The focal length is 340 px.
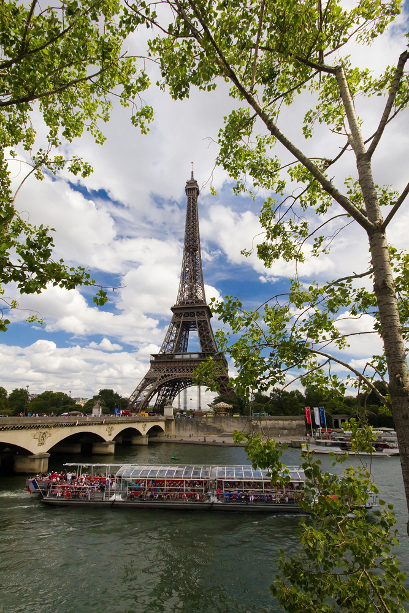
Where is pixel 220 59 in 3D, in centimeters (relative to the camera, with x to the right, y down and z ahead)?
(21, -320, 439)

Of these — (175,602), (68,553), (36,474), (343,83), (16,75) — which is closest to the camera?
(343,83)

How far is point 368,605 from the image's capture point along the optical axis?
3416 millimetres

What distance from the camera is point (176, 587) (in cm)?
1162

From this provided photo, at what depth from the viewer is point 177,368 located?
2741 inches

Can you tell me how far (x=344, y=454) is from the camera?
429 cm

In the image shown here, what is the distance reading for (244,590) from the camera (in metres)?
11.3

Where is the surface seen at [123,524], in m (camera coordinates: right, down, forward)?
(-4.32, 11.63, 18.11)

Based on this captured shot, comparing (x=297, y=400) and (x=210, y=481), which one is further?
(x=297, y=400)

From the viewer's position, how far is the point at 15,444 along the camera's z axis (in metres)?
25.5

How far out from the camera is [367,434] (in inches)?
174

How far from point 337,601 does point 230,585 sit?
10.3 meters

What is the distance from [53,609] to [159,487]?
11951 mm

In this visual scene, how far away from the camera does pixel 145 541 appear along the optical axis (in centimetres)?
1563

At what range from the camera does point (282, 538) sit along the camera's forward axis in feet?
52.1

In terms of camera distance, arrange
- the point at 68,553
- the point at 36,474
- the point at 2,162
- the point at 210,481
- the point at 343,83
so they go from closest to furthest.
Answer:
1. the point at 343,83
2. the point at 2,162
3. the point at 68,553
4. the point at 210,481
5. the point at 36,474

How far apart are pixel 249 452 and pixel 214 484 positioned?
2118 cm

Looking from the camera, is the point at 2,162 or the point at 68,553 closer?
the point at 2,162

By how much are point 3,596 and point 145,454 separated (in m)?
35.6

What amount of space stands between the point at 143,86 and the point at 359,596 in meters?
8.88

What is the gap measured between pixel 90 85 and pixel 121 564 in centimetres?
1564

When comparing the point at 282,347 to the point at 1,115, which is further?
the point at 1,115

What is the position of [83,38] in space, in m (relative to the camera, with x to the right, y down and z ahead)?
(-2.02, -4.47, 5.67)
